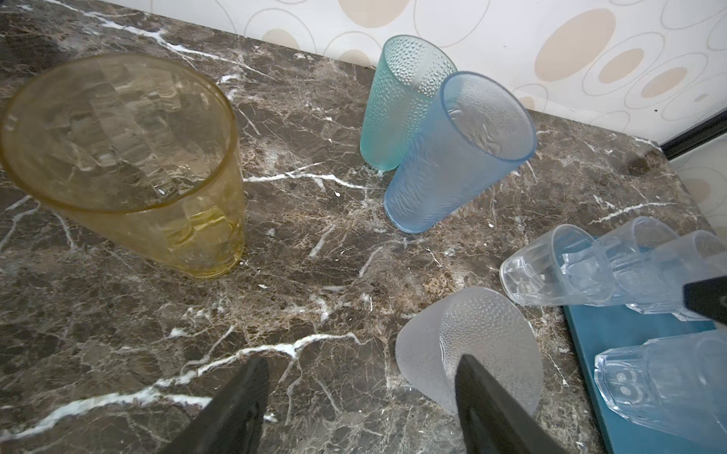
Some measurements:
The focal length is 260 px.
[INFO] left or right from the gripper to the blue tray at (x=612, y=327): Right
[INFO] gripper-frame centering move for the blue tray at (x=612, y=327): 12.5 inches right / 6.5 inches down
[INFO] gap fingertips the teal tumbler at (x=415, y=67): 10.9 inches
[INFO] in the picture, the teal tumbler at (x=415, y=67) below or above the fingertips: Above
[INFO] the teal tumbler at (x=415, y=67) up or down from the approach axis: Up
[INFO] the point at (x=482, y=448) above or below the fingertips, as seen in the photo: Below
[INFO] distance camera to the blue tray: 12.6 inches
